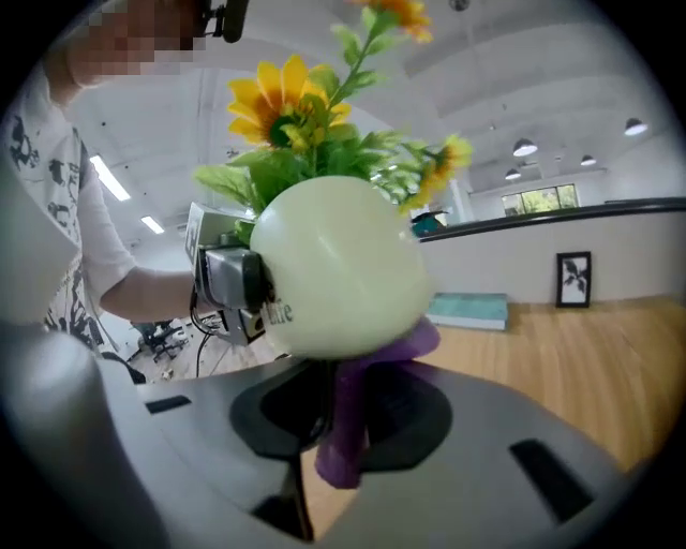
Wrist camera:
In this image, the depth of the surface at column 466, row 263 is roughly 46.1 cm.
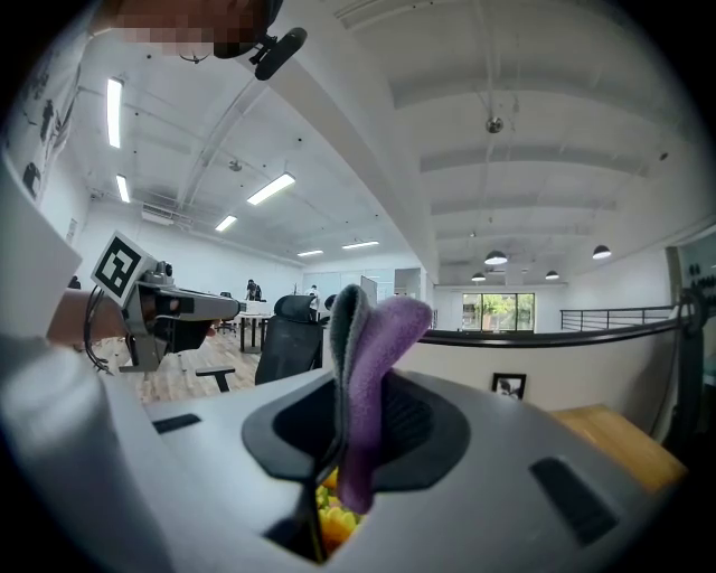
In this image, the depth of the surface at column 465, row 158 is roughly 220.9 cm.
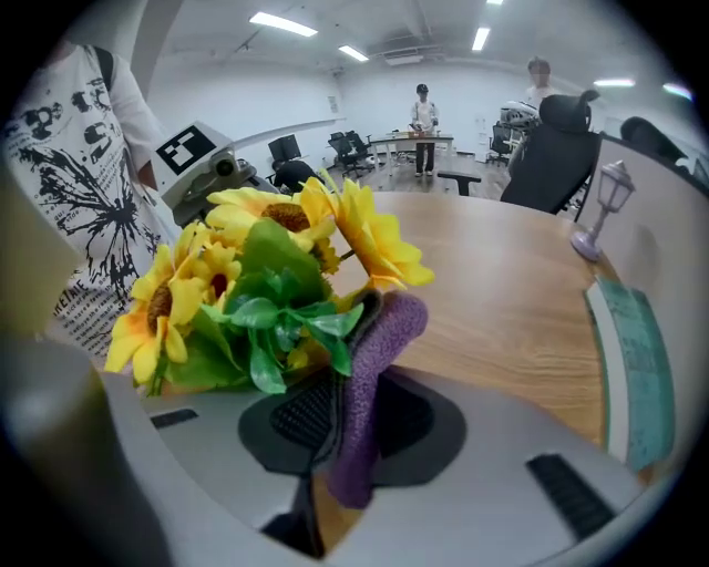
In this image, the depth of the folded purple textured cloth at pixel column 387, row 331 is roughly 8.8 cm.
